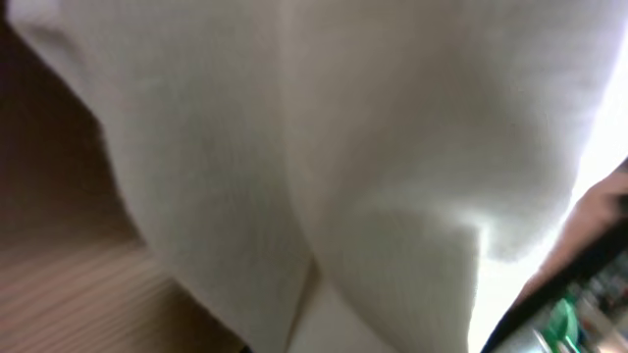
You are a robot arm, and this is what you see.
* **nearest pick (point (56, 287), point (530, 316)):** point (56, 287)
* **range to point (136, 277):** 94 mm
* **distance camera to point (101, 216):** 80 mm
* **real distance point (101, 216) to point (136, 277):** 24 mm
